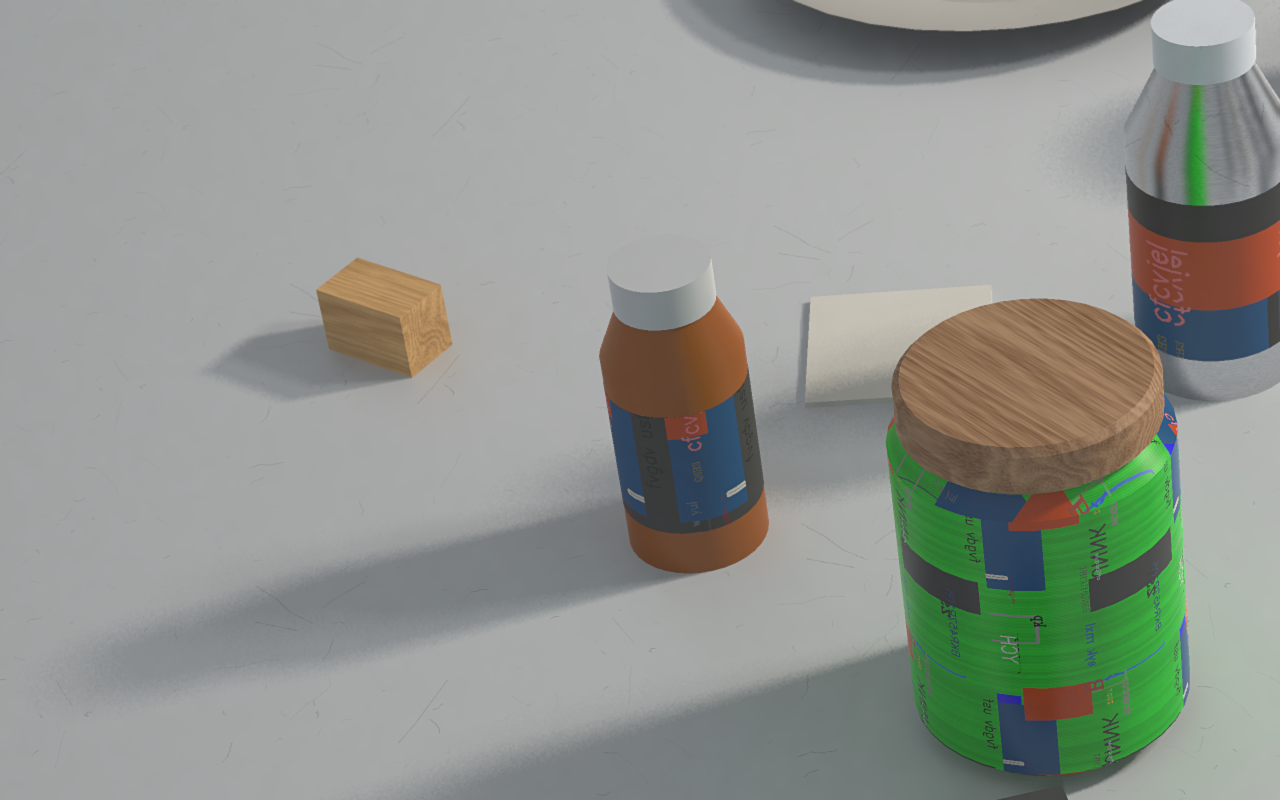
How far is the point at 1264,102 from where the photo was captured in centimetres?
103.2

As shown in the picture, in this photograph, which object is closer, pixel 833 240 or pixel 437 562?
pixel 437 562

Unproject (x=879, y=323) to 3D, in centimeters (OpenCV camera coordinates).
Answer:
(7.7, -2.5, 113.0)

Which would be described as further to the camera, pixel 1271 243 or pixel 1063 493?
pixel 1271 243

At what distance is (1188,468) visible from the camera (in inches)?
41.40

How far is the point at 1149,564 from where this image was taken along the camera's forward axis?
0.91m

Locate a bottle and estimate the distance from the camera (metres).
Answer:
(1206, 204), 1.036 metres

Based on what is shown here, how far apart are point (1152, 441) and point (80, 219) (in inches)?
19.03

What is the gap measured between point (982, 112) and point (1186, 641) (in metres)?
0.33

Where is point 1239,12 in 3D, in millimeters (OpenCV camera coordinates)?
(175, -113, 1028)

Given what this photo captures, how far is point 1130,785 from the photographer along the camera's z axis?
94.3 centimetres

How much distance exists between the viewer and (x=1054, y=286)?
3.734ft

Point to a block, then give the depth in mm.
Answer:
[384,317], 1134 mm

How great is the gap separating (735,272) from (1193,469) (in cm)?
18.9

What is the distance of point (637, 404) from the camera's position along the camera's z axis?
3.311 feet

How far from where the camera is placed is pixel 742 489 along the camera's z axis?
1032 mm

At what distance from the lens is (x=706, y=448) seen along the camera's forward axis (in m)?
1.02

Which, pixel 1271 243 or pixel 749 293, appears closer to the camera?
pixel 1271 243

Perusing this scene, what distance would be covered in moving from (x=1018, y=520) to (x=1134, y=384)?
47 millimetres
